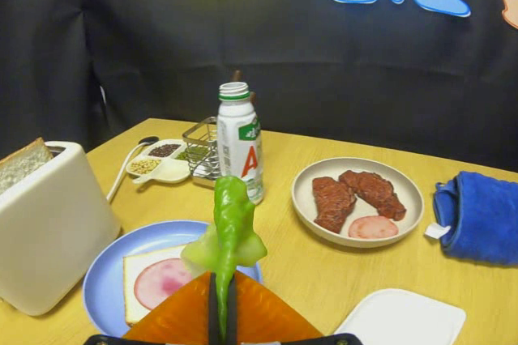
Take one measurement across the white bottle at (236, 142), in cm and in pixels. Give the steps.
True size: about 6.1 cm
Endpoints: (217, 144), (261, 141)
Size in the image = sqrt((261 - 217)^2 + (144 - 141)^2) = 44 px
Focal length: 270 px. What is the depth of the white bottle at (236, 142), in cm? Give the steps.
Distance from the camera = focal length * true size / size in the image = 270 * 6.1 / 44 = 37.4 cm
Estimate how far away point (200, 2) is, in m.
0.57
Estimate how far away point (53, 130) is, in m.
0.85
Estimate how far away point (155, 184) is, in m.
0.51
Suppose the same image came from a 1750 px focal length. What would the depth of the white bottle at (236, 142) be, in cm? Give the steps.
Distance from the camera = focal length * true size / size in the image = 1750 * 6.1 / 44 = 242.6 cm
